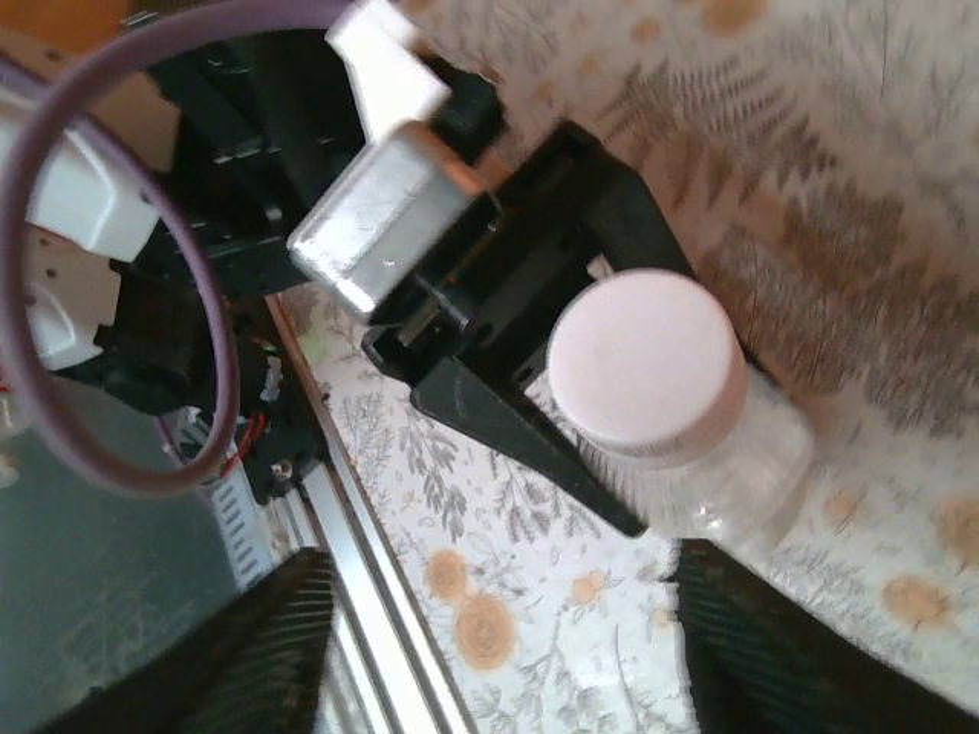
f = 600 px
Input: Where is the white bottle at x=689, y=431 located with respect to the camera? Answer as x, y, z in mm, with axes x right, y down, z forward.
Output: (38, 12, 116)
